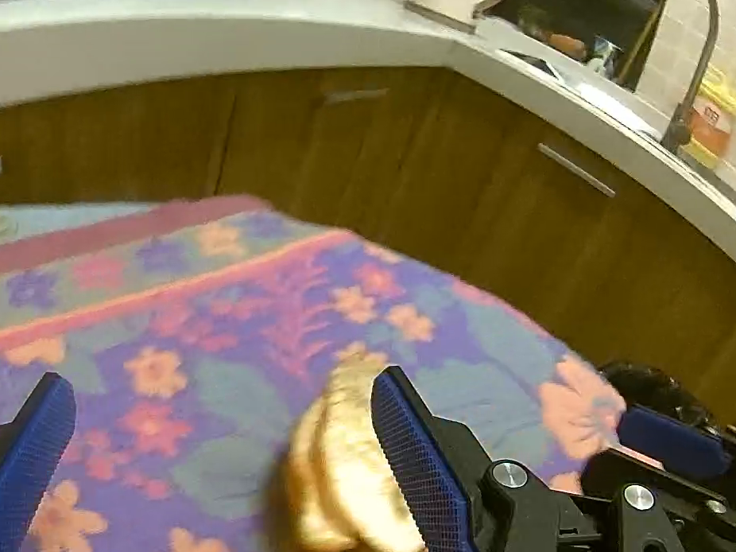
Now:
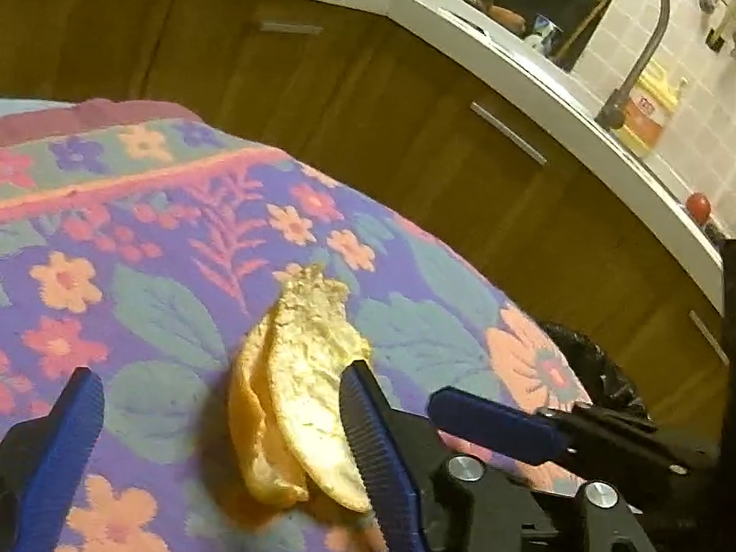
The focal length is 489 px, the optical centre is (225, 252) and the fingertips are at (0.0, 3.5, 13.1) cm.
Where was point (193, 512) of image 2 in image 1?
out of view
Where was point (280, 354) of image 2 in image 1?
[333, 428]
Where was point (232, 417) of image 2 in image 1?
[288, 480]
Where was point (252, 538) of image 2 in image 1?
out of view
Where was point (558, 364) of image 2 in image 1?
[614, 410]
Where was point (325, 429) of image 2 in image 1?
[373, 488]
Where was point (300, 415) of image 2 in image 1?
[350, 478]
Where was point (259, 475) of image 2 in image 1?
[309, 528]
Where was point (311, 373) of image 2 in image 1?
[363, 442]
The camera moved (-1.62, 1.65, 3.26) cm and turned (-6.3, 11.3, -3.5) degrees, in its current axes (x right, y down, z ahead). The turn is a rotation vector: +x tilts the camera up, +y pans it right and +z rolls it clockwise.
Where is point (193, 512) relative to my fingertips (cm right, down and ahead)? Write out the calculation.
In image 1: out of view, so can't triangulate
Depth ≈ 13.2 cm
Right of the camera ≈ -0.9 cm
Down from the camera ≈ 7.8 cm
From the fingertips = (right, down, depth) - fingertips = (-0.9, 7.8, 13.2) - (0.0, 3.5, 13.1) = (-0.9, 4.3, 0.1) cm
Would the fingertips close on that exact spot? no
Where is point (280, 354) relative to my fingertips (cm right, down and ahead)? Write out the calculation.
In image 1: (333, 428)
Lens distortion: too large to triangulate
Depth ≈ 14.7 cm
Right of the camera = (x - centre x) * depth / focal length = (280 - 225) * 14.7 / 489 = 1.7 cm
Down from the camera = (y - centre y) * depth / focal length = (354 - 252) * 14.7 / 489 = 3.1 cm
From the fingertips = (right, down, depth) - fingertips = (1.7, 3.1, 14.7) - (0.0, 3.5, 13.1) = (1.7, -0.4, 1.6) cm
Would the fingertips close on that exact spot? no
